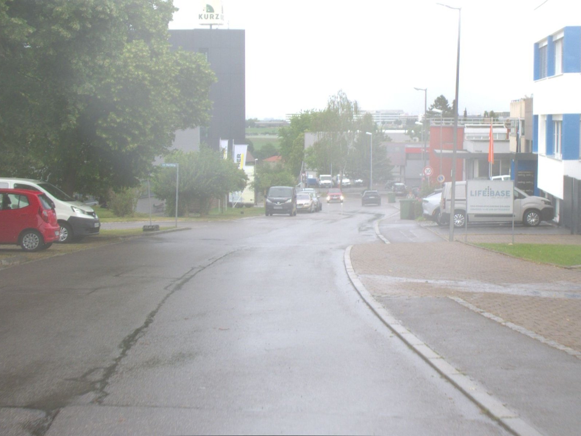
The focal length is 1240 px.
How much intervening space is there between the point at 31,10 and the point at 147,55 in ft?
29.6

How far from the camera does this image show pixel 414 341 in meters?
13.5

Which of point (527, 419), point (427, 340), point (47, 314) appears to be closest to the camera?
point (527, 419)

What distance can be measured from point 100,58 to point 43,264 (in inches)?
173

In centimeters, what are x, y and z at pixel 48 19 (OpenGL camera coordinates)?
(-497, 406, -2550)

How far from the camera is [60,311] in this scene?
16.4 meters

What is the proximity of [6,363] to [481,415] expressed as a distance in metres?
4.43

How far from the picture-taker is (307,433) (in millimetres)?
8083

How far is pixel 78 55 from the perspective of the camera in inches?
965

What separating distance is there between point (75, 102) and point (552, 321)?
1656 centimetres

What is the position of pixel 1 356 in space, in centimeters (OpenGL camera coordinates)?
(-269, -128, -1153)

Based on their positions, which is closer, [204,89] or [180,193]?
[204,89]

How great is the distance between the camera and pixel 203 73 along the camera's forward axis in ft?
126

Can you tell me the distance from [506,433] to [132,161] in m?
30.9

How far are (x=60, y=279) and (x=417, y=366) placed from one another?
11436 millimetres

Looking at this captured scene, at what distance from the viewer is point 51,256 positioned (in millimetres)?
29244

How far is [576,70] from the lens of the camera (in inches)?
1820

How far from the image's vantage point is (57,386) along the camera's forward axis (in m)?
9.85

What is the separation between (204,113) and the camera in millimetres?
39539

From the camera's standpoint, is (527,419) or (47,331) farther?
(47,331)

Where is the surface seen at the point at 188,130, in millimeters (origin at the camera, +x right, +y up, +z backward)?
(-3197, 2698, -38836)

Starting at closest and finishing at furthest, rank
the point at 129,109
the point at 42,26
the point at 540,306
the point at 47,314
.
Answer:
the point at 47,314 < the point at 540,306 < the point at 42,26 < the point at 129,109

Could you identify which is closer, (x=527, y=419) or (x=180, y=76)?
(x=527, y=419)
